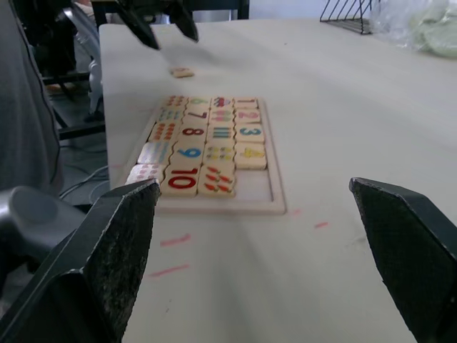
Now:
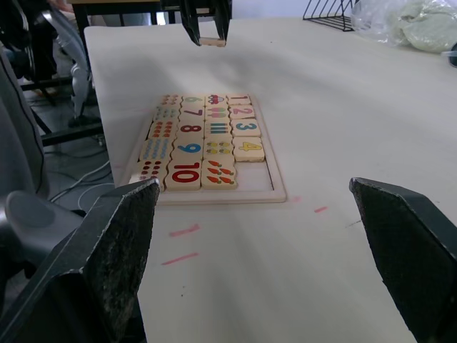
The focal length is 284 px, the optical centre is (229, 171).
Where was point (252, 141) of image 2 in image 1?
[255, 148]
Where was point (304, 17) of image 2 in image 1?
[321, 19]
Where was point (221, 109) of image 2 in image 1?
[226, 113]
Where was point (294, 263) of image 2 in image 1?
[287, 282]
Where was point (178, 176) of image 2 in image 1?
[175, 181]
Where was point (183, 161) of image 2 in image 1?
[181, 166]
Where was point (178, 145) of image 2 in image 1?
[178, 149]
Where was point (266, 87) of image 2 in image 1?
[276, 91]
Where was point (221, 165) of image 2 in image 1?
[220, 172]
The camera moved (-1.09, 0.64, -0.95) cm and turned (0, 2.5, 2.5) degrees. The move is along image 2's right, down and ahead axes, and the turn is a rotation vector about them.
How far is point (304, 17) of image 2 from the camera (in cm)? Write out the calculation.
Same point in image 1: (321, 19)
Lens distortion: small
Without the rotation = (321, 19) rotated by (0, -2.5, -2.5) degrees = (301, 17)
Shift in x = 301 − 304 = -3 px, too small to triangulate
Depth ≈ 93.8 cm
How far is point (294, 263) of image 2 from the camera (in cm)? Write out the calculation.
Same point in image 1: (287, 282)
Lens distortion: small
Without the rotation = (287, 282) rotated by (0, -2.5, -2.5) degrees = (279, 279)
Shift in y = 279 − 263 = 16 px
Pixels from centre = 279 − 171 = 108 px
Depth = (focal length × move down − pixels from centre × move ahead) / shift = (284 × 0.64 − 108 × (-0.95)) / 16 = (181.76 − (-102.6)) / 16 = 284.36 / 16 = 17.8 cm
